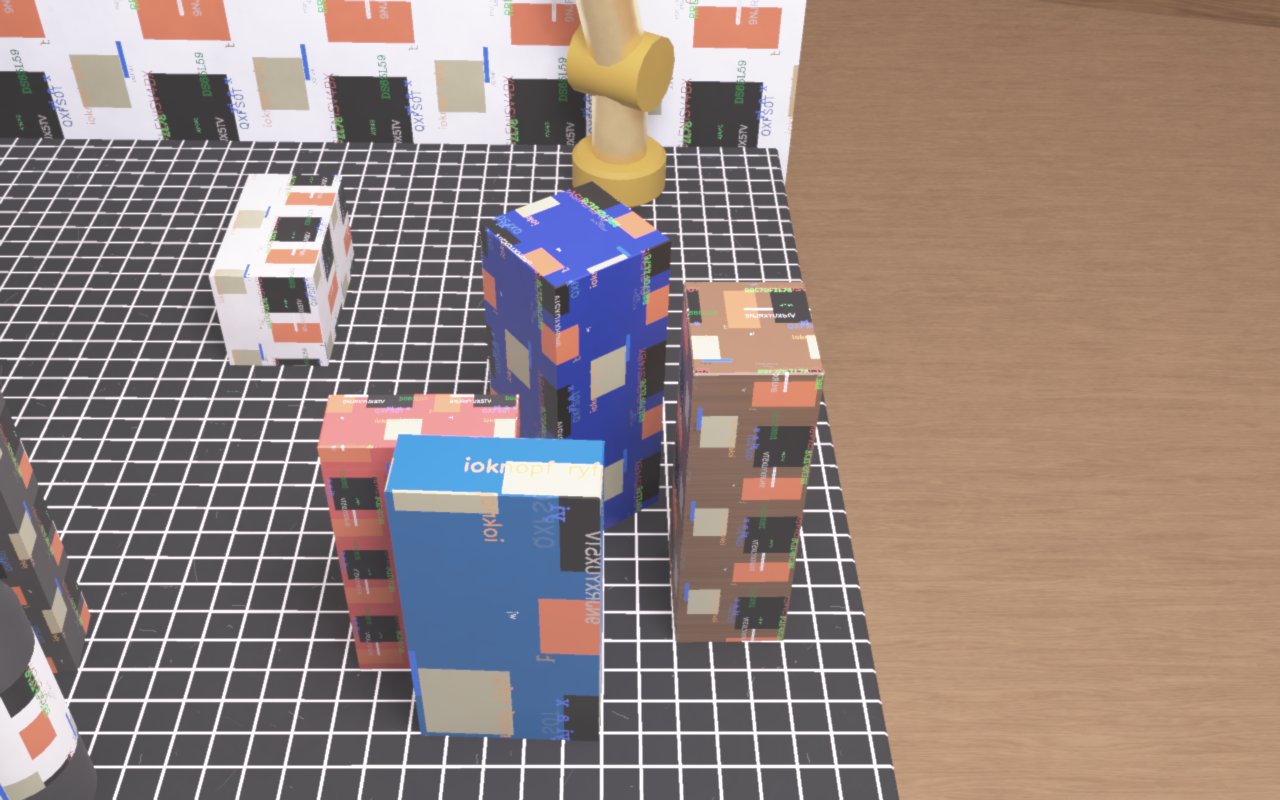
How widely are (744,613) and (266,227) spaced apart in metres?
0.45

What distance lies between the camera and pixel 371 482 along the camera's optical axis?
63.9cm

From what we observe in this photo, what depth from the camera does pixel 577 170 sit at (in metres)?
1.09

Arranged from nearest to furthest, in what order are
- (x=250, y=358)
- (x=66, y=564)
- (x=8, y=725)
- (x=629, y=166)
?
(x=8, y=725)
(x=66, y=564)
(x=250, y=358)
(x=629, y=166)

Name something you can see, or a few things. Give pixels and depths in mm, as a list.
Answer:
- box (582,331): 704 mm

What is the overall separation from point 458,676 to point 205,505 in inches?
10.08

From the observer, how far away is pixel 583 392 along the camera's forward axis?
0.73m

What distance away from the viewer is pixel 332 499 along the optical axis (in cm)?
64.6

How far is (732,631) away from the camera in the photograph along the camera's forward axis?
2.467ft

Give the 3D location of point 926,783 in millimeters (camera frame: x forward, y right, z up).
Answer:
(1747, 386, -516)

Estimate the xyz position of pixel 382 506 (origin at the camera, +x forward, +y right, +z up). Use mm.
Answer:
(650, -129, -53)

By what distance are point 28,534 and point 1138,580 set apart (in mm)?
1757

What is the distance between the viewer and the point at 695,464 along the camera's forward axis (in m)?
0.66

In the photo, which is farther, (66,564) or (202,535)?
(202,535)

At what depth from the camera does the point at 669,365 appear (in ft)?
3.11

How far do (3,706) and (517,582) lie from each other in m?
0.24

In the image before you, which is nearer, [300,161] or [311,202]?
[311,202]

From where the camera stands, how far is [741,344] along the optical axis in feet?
2.10
